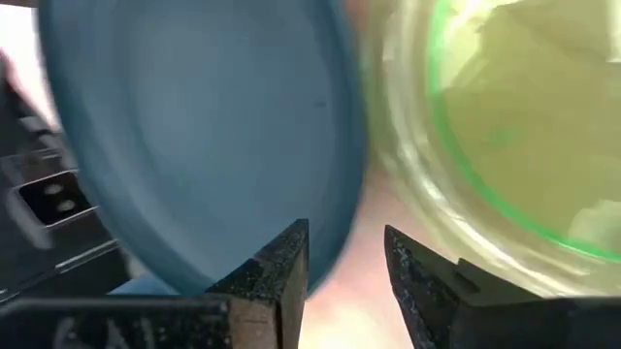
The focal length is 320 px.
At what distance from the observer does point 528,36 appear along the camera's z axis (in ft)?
0.279

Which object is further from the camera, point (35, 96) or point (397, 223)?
point (35, 96)

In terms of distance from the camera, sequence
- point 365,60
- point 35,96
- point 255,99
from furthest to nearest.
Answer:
1. point 35,96
2. point 255,99
3. point 365,60

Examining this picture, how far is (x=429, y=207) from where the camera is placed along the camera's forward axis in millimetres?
116

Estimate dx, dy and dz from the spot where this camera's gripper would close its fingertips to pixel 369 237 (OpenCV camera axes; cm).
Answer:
(1.4, 0.7, 2.5)

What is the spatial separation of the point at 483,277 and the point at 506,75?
0.060 meters

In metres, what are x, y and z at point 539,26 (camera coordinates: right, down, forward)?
(0.061, -0.040, 0.083)

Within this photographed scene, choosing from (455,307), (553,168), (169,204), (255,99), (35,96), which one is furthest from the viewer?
(35,96)

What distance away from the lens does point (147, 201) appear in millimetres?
184

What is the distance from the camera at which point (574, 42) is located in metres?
0.080

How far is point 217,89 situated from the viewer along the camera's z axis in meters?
0.144

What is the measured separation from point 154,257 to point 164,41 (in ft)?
0.387

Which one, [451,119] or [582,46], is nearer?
[582,46]

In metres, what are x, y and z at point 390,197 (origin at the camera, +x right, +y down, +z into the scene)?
(0.031, 0.008, 0.123)

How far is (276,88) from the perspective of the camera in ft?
0.425

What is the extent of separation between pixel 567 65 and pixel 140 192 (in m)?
0.201

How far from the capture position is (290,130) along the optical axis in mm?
132

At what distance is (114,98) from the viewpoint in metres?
0.172

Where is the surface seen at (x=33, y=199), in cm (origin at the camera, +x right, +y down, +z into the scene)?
(-19.2, 1.6, 21.4)

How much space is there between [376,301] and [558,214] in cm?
8.0

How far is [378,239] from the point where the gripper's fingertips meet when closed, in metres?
0.030

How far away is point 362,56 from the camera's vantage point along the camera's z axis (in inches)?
4.40

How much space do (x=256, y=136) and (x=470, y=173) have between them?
0.286ft

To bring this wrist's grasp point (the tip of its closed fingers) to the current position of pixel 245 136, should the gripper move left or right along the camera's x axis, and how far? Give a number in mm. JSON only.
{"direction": "left", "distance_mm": 41}

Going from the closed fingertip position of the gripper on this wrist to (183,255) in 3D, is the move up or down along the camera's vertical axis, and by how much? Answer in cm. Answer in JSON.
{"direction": "down", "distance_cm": 2.7}

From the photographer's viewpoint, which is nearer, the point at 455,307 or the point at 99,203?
the point at 455,307

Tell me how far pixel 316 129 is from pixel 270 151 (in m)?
0.026
